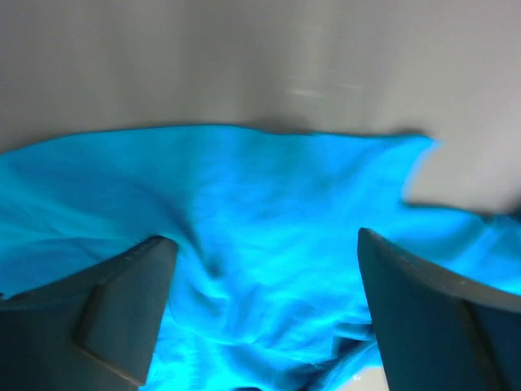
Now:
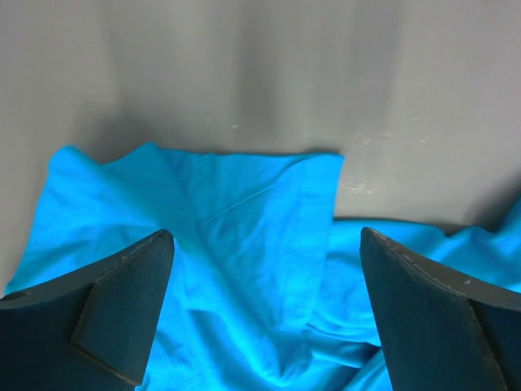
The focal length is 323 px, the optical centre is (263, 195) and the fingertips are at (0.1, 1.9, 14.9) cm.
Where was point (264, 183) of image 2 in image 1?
[340, 169]
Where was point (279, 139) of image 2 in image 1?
[370, 118]
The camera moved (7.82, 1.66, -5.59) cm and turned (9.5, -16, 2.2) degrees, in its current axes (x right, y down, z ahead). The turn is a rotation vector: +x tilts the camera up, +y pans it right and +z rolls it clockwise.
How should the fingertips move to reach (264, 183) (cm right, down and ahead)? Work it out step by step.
Match in image 1: (340, 169)
Lens distortion: small
With the camera's turn undone = (340, 169) rotated by (-9.5, 16, -2.2) degrees = (445, 218)
Parallax in x = 445 − 264 = 181 px
Pixels from centre = 445 − 263 = 182 px
Depth = (focal length × move right − pixels from centre × move ahead) / parallax = (323 × 7.82 − 182 × (-5.59)) / 181 = (2525.86 − (-1017.38)) / 181 = 3543.24 / 181 = 19.6 cm
Right of the camera = (x − centre x) × depth / focal length = (264 − 263) × 19.6 / 323 = 0.1 cm
Down from the camera = (y − centre y) × depth / focal length = (183 − 195) × 19.6 / 323 = -0.7 cm
From the fingertips = (right, down, depth) − fingertips = (0.1, -0.7, 19.6) − (0.1, 1.9, 14.9) = (0.0, -2.6, 4.7) cm
If I closed now, would that point be between the fingertips? no
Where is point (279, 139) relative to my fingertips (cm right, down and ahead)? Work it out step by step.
Match in image 1: (370, 118)
Lens distortion: small
With the camera's turn undone = (370, 118) rotated by (-9.5, 16, -2.2) degrees = (476, 160)
Parallax in x = 476 − 279 = 197 px
Pixels from centre = 476 − 263 = 213 px
Depth = (focal length × move right − pixels from centre × move ahead) / parallax = (323 × 7.82 − 213 × (-5.59)) / 197 = (2525.86 − (-1190.67)) / 197 = 3716.53 / 197 = 18.9 cm
Right of the camera = (x − centre x) × depth / focal length = (279 − 263) × 18.9 / 323 = 0.9 cm
Down from the camera = (y − centre y) × depth / focal length = (139 − 195) × 18.9 / 323 = -3.3 cm
From the fingertips = (right, down, depth) − fingertips = (0.9, -3.3, 18.9) − (0.1, 1.9, 14.9) = (0.8, -5.2, 4.0) cm
If I closed now, would that point be between the fingertips? no
